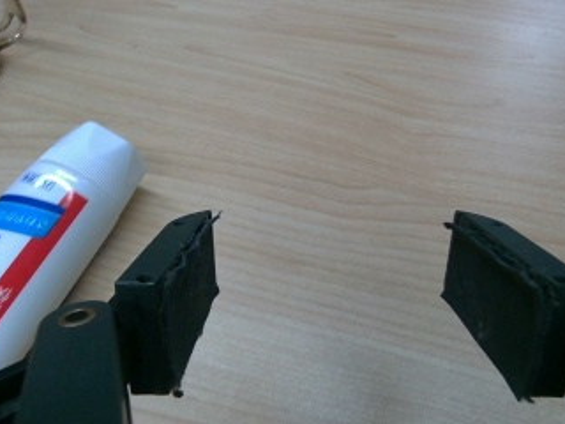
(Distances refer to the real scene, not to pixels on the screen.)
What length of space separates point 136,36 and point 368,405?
28.5 cm

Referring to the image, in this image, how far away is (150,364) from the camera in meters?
0.070

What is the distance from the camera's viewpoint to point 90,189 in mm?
154

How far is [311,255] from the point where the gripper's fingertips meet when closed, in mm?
58

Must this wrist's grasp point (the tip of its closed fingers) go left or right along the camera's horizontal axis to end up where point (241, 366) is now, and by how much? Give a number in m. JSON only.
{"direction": "left", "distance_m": 0.028}

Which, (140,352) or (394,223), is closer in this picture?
(140,352)

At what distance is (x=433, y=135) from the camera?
21.3 cm

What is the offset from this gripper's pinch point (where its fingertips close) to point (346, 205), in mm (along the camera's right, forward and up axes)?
(18, 73, 9)

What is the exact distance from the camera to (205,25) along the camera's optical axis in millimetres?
293

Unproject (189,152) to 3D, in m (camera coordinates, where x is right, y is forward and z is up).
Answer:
(-0.050, 0.210, 0.032)

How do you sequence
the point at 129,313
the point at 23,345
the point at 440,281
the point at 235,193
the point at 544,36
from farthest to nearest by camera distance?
1. the point at 544,36
2. the point at 235,193
3. the point at 440,281
4. the point at 23,345
5. the point at 129,313

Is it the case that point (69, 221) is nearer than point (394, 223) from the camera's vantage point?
Yes

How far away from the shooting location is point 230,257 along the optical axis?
17.0 centimetres

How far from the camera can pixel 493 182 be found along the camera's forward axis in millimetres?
191

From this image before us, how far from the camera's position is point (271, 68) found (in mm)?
257

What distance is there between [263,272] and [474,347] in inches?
3.44

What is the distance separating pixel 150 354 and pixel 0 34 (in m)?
0.303

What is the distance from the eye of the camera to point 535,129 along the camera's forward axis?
21.4 cm

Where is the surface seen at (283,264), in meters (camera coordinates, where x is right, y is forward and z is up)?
(0.001, 0.167, -0.023)

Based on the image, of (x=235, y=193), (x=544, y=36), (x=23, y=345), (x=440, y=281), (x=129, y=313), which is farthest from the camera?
(x=544, y=36)

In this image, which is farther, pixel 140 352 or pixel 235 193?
pixel 235 193

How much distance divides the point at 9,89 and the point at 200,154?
0.143 meters

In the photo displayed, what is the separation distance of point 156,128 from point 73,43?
12.3 centimetres

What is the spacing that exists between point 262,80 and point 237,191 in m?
0.094

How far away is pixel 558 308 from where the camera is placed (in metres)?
0.062

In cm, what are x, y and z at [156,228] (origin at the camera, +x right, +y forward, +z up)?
(-5.8, 18.0, -0.8)

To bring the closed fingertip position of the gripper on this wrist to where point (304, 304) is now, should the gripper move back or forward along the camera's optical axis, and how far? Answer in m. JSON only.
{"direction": "forward", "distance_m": 0.043}
